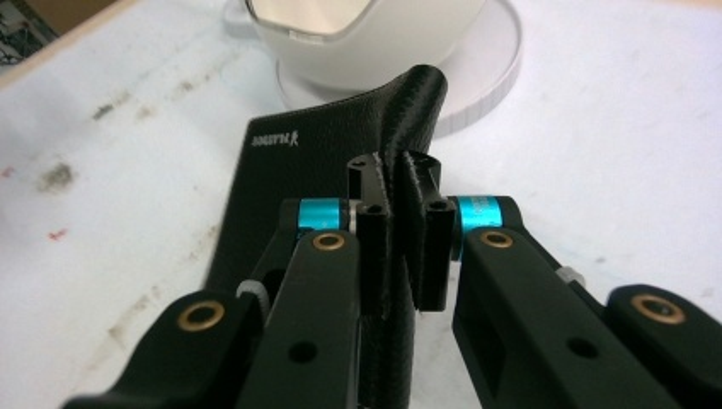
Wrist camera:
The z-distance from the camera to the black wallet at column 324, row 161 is 14 cm.
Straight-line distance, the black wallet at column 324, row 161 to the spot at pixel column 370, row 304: 7 cm.
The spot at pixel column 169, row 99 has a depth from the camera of 29 cm.
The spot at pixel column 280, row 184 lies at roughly 15 cm from the camera.
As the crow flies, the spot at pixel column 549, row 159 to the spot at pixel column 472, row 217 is 13 cm.
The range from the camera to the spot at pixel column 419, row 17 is 16 cm.
